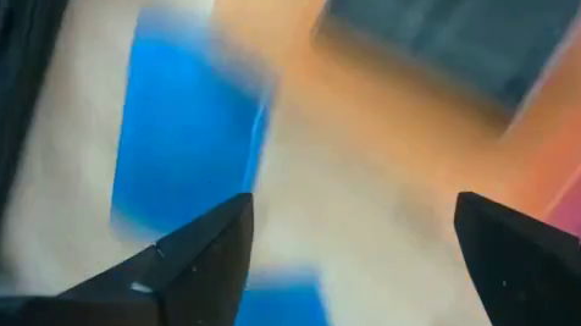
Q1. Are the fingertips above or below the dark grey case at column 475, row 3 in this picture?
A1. The fingertips appear below the dark grey case at column 475, row 3 in the picture.

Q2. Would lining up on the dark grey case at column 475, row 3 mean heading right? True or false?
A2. True

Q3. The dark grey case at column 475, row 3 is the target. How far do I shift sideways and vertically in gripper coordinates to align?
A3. Move the gripper 0.067 m right and 0.055 m up.

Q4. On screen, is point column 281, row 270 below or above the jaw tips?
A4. In the photo, point column 281, row 270 is below the jaw tips.

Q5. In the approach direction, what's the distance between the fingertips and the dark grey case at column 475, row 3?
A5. 0.128 m from the fingertips.

